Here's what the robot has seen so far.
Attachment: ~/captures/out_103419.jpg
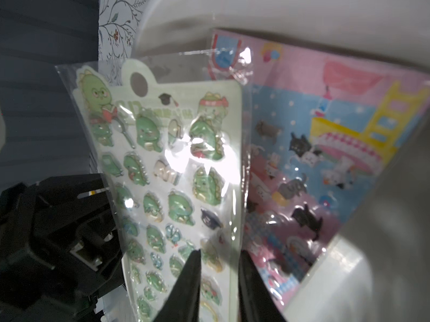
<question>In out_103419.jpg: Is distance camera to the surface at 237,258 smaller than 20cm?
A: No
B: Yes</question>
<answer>B</answer>
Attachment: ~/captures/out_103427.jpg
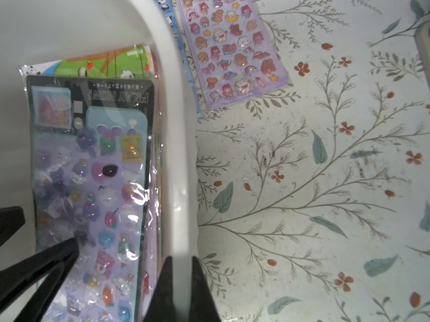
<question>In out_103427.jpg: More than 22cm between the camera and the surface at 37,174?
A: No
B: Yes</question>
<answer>A</answer>
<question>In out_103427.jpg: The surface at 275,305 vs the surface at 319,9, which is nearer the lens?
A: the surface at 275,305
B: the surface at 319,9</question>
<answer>A</answer>
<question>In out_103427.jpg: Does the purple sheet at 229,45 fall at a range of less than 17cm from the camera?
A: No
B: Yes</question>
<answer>A</answer>
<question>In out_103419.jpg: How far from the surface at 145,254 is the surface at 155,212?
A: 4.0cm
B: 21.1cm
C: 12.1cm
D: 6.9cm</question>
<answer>A</answer>
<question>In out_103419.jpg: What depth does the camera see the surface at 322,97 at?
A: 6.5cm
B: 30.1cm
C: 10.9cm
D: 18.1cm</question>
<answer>A</answer>
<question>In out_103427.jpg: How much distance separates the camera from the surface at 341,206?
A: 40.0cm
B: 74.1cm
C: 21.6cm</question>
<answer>C</answer>
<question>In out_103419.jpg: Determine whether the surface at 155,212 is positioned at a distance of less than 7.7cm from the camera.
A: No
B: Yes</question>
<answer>A</answer>
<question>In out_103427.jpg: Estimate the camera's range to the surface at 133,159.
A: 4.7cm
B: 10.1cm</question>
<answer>B</answer>
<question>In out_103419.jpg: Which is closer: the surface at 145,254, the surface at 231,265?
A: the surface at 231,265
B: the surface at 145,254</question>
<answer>A</answer>
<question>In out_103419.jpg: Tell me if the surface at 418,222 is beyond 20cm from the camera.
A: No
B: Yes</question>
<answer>A</answer>
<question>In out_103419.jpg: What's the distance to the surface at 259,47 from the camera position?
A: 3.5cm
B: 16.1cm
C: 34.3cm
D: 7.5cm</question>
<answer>D</answer>
